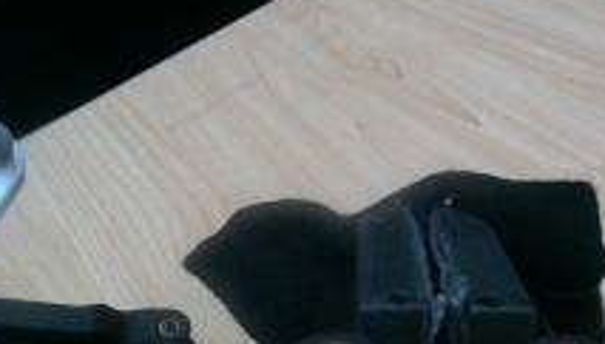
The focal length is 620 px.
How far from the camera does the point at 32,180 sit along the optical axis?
43.2 centimetres

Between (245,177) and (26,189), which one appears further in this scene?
(26,189)

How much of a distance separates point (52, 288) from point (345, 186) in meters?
0.18

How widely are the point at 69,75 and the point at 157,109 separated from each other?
0.709 feet

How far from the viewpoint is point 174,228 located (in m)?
0.37

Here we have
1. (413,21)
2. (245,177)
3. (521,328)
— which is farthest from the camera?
(413,21)

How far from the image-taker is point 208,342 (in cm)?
30.6

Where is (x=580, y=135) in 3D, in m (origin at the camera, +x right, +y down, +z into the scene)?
(0.161, -0.022, 0.346)

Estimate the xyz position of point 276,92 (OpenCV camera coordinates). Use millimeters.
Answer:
(-16, -54, 439)

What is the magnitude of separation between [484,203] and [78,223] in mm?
340

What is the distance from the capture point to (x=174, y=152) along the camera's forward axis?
419 millimetres

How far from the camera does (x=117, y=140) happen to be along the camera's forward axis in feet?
1.45

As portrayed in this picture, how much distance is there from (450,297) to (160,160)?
35.4 cm

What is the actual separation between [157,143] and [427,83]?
18.5 cm

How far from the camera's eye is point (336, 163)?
375 mm

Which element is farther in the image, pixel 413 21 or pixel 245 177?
pixel 413 21

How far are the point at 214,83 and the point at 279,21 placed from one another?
83 millimetres

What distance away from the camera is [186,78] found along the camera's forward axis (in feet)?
1.57

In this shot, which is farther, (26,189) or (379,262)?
(26,189)

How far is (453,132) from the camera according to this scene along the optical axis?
37.2 cm

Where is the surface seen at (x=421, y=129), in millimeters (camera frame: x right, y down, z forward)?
(74, -26, 380)

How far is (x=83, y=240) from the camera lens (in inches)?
14.92

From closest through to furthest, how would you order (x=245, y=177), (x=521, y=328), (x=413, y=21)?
(x=521, y=328) < (x=245, y=177) < (x=413, y=21)
